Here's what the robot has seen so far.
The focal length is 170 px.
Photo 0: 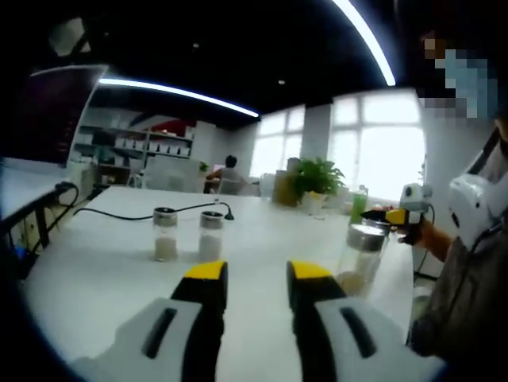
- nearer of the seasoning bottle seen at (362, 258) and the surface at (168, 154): The seasoning bottle seen at (362, 258).
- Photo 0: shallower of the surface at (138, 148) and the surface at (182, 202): The surface at (182, 202).
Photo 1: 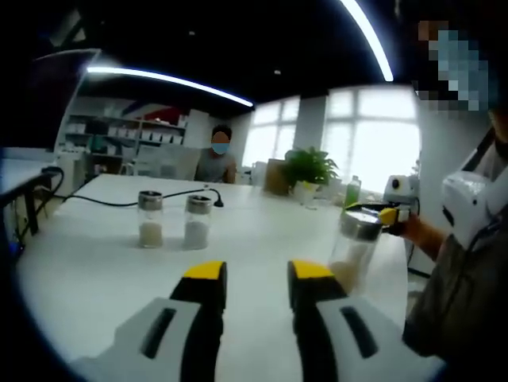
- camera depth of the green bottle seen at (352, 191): 0.67 m.
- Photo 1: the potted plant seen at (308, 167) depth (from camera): 1.05 m.
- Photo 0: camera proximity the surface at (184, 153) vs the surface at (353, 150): The surface at (353, 150).
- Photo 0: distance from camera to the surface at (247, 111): 3.92 m.
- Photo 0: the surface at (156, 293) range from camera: 0.16 m.
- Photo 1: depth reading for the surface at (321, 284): 0.08 m.
